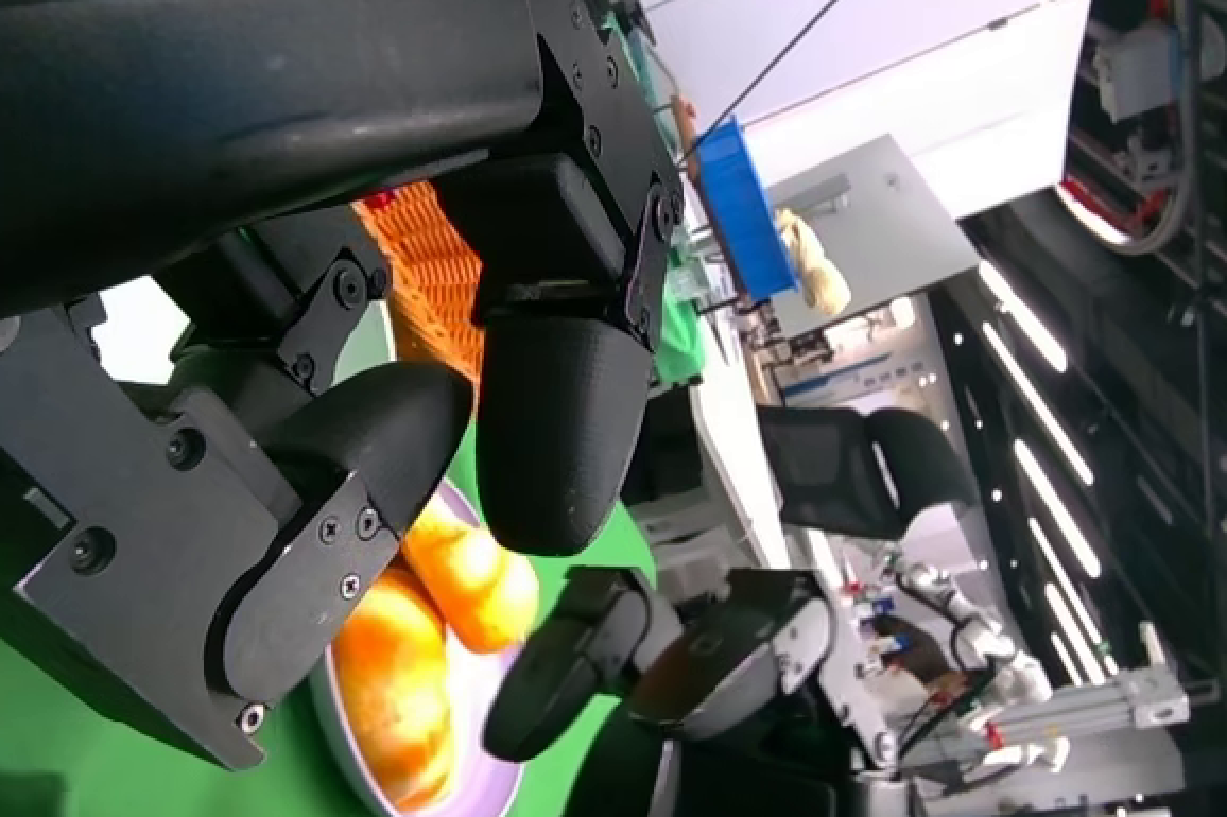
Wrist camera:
**What is the longest measurement of the blue bin (centimeters)? Number only.**
25.7

**closest to cam between the bread and the blue bin?**
bread

**Determine the physical width of the blue bin. Give it in centimeters. Number only.**
8.4

